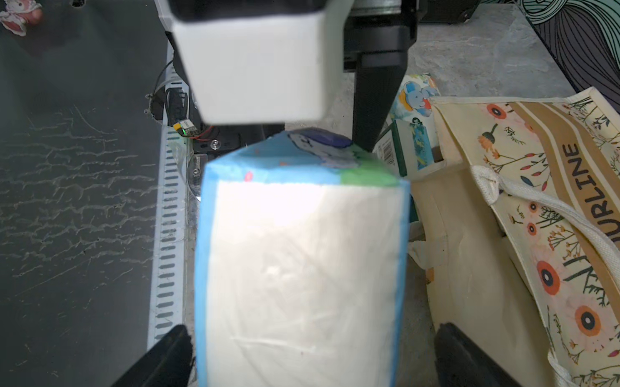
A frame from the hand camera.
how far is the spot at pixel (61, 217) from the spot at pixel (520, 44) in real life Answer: The estimated distance from the spot at pixel (61, 217) to the spot at pixel (520, 44) is 942 mm.
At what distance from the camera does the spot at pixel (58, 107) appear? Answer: The camera is separated from the spot at pixel (58, 107) by 446 mm.
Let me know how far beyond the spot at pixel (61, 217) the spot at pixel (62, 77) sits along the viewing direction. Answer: Depth-wise, the spot at pixel (62, 77) exceeds the spot at pixel (61, 217) by 86 mm.
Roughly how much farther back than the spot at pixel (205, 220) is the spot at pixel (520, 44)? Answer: With the spot at pixel (205, 220) set to zero depth, the spot at pixel (520, 44) sits at 576 mm.
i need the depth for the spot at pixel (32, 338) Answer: The estimated depth of the spot at pixel (32, 338) from the camera is 329 mm.
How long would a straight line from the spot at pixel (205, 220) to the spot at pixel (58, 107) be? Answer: A string stretched from the spot at pixel (205, 220) to the spot at pixel (58, 107) would measure 555 mm.
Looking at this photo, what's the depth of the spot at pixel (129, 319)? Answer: From where the picture was taken, the spot at pixel (129, 319) is about 347 mm away.
